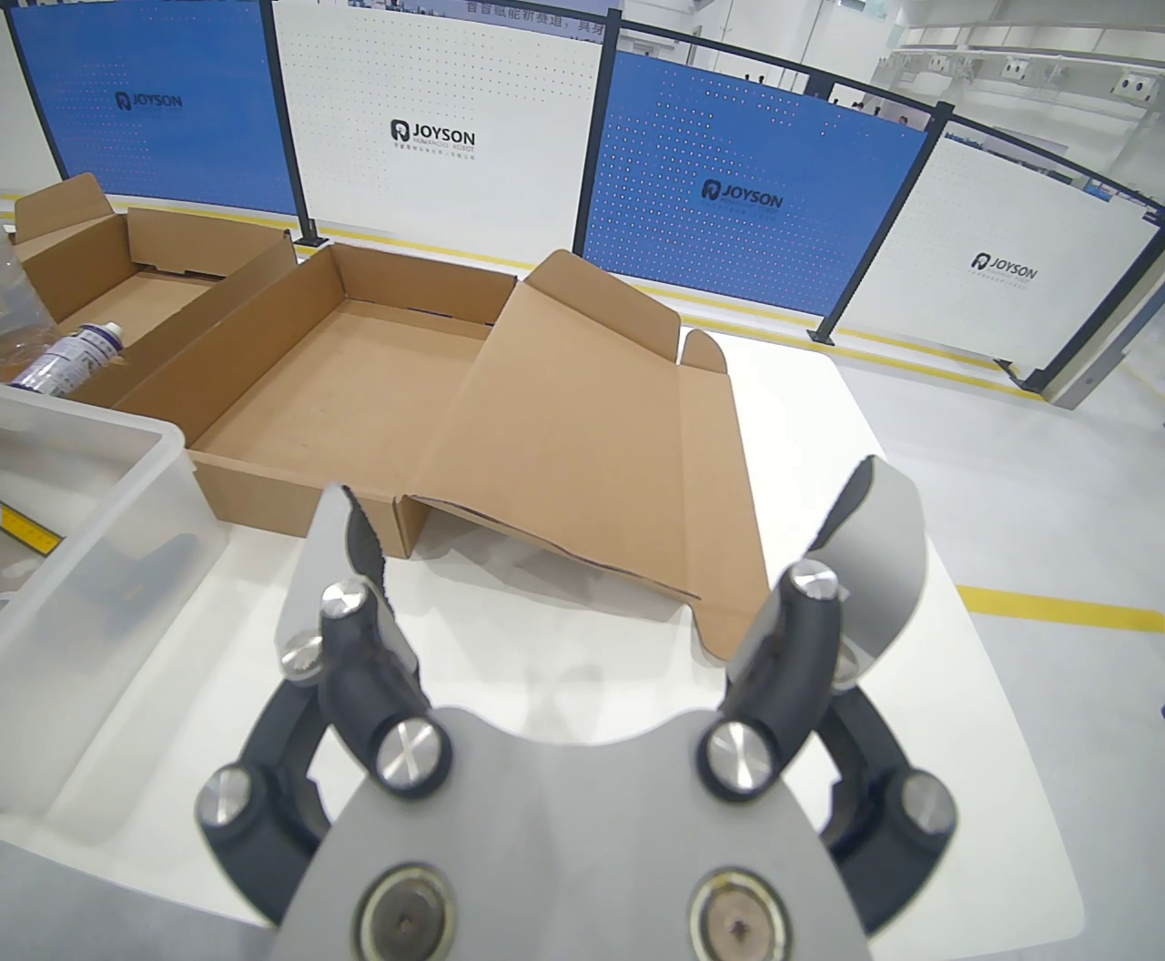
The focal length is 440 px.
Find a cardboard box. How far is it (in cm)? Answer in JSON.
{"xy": [560, 429], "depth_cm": 35.2}
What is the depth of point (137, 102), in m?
1.940
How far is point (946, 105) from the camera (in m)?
1.701
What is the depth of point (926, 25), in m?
2.305
